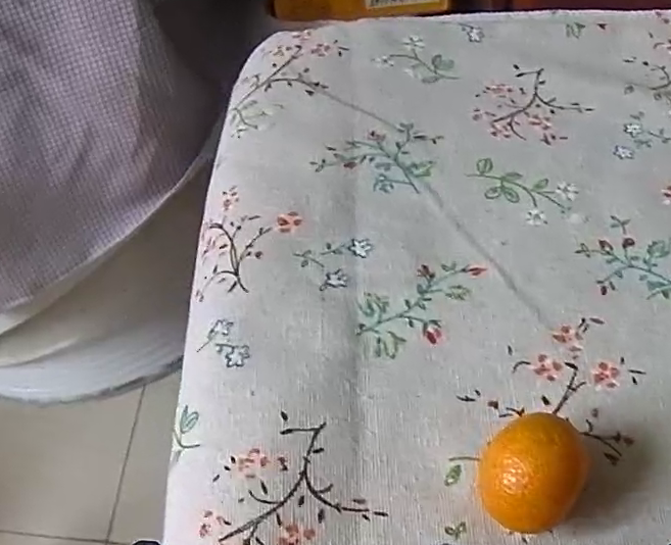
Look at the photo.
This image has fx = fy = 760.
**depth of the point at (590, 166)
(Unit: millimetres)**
315mm.

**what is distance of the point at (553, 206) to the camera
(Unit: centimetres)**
30.1cm.

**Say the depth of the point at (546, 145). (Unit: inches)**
12.9in.

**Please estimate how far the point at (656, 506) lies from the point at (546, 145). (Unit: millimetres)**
173mm.

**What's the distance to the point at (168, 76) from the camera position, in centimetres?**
49.2cm.

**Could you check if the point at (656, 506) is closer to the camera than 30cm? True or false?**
True.

